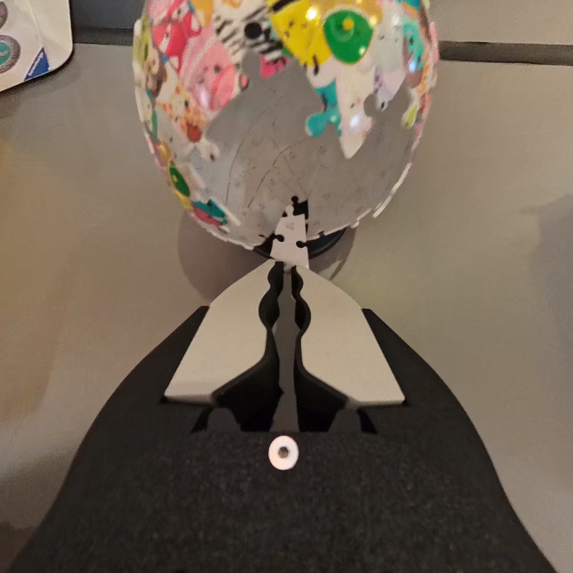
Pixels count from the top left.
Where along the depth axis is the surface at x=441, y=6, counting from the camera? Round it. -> It's about 9 inches away.
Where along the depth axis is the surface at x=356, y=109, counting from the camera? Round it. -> It's about 3 inches away.
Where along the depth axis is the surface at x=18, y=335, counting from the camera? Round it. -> It's about 7 inches away.
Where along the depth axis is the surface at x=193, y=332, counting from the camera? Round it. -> It's about 3 inches away.
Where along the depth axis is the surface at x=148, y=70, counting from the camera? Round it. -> It's about 3 inches away.
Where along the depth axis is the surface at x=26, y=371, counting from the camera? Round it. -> It's about 7 inches away.
